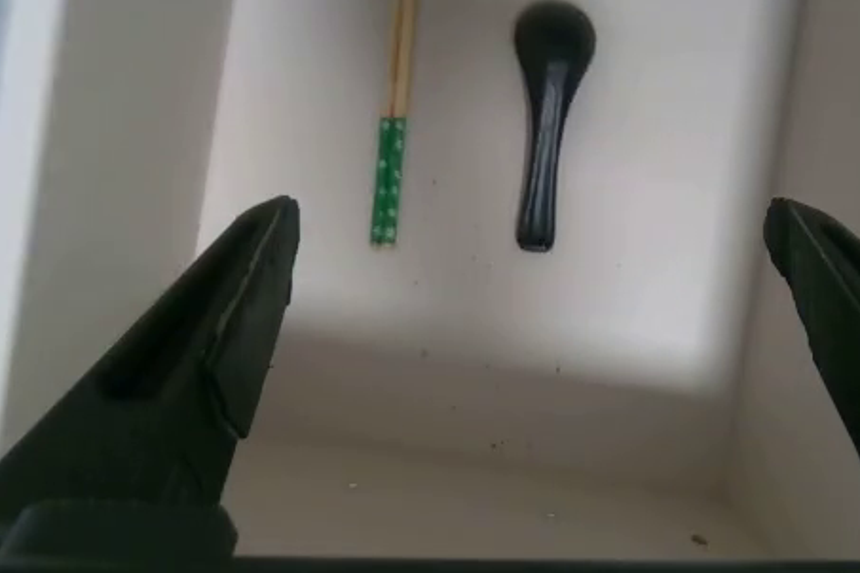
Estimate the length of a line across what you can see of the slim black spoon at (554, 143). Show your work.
True size ≈ 13.2 cm
Edge pixels: (554, 0), (554, 240)
Apparent size = 240 - 0 = 240 px
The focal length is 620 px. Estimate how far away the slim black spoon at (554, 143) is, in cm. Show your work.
Distance = focal length · true size / apparent size = 620 · 13.2 / 240 = 34.1 cm
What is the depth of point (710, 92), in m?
0.36
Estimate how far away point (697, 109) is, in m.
0.36
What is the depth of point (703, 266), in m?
0.37
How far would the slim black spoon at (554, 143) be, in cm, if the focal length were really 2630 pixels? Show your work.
Distance = focal length · true size / apparent size = 2630 · 13.2 / 240 = 144.7 cm
